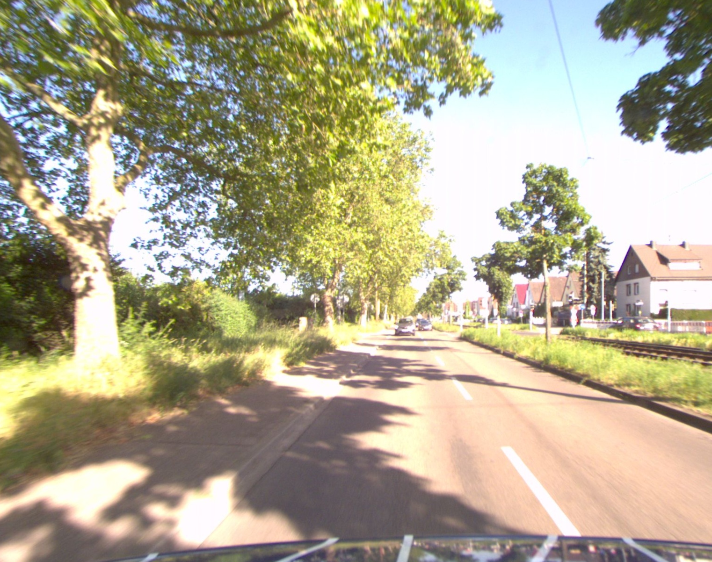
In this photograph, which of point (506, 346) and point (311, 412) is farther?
point (506, 346)

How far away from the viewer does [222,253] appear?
11.5m

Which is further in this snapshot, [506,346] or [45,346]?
[506,346]

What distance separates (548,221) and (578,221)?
1.62 meters

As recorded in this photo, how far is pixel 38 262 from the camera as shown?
13.5 meters

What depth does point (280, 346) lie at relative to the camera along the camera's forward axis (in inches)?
559

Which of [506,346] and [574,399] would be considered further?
[506,346]

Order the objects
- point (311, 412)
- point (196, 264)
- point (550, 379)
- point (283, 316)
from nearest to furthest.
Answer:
point (311, 412)
point (550, 379)
point (196, 264)
point (283, 316)

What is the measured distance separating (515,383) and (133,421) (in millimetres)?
7985

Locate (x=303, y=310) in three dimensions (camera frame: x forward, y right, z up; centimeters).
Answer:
(4478, -500, -313)

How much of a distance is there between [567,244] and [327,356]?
1017 cm

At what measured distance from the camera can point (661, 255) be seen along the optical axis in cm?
5162

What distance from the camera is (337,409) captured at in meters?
7.81

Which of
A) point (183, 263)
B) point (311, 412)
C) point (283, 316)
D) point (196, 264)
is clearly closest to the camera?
point (311, 412)

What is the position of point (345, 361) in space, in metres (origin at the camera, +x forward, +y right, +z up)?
(15.82, -0.27, -3.01)

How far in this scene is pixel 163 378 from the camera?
24.2ft

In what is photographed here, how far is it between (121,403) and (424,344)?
2112 cm

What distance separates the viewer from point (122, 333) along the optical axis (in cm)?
761

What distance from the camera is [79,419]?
5.70 metres

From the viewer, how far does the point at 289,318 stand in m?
43.6

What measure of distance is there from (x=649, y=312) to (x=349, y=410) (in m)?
56.2

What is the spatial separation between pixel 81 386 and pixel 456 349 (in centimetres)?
1695

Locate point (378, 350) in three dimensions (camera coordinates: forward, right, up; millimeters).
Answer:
(22150, 1357, -3702)
